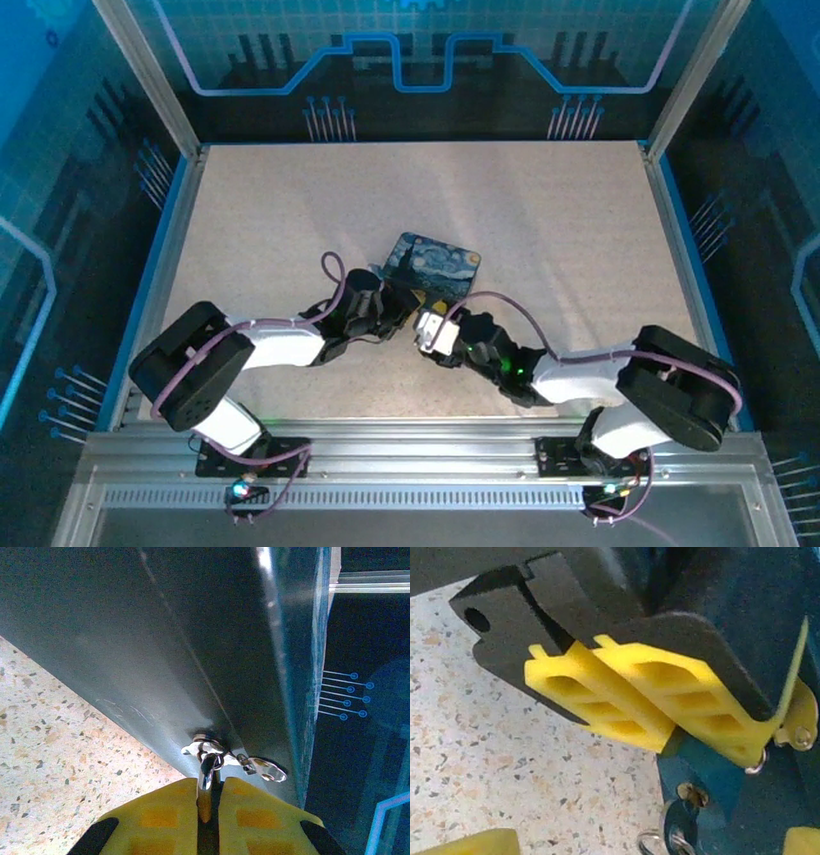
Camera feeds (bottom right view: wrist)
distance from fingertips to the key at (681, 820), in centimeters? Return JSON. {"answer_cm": 1.4}
